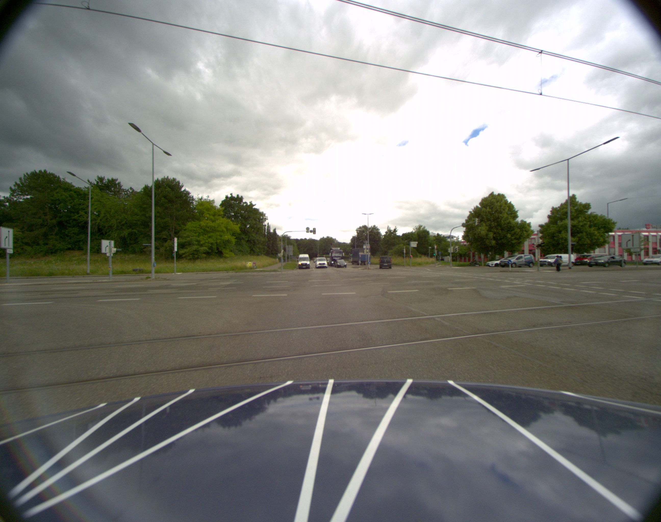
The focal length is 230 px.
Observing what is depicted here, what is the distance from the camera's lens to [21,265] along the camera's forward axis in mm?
30684

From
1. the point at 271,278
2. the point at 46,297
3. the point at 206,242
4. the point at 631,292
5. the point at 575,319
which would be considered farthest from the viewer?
the point at 206,242

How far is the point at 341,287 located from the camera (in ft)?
54.7

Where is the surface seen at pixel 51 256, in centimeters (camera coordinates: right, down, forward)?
(-4294, -109, 3559)

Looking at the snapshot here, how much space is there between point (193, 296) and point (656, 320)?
684 inches

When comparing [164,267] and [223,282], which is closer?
[223,282]

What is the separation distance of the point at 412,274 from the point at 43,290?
109 feet

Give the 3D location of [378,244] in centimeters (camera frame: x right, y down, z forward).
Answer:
(1414, -570, 6979)

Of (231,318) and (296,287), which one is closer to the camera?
(231,318)

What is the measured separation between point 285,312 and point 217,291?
7.44 metres

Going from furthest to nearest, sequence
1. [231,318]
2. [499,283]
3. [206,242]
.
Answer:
[206,242] → [499,283] → [231,318]

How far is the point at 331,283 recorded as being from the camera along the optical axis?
15592 millimetres

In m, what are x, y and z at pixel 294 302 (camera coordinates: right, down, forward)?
(-1.44, 1.52, 8.97)

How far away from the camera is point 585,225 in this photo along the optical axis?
39.7 metres

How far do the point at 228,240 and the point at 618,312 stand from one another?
5414 centimetres

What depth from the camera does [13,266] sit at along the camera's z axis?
29.5 meters

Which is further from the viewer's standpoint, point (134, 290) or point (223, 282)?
point (223, 282)

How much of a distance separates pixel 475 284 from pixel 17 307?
25.3m

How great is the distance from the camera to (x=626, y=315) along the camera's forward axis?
7578 mm

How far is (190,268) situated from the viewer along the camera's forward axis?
32.4 m

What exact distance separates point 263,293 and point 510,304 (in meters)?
11.3

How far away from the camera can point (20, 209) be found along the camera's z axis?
1324 inches

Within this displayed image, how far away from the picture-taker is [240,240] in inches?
2211
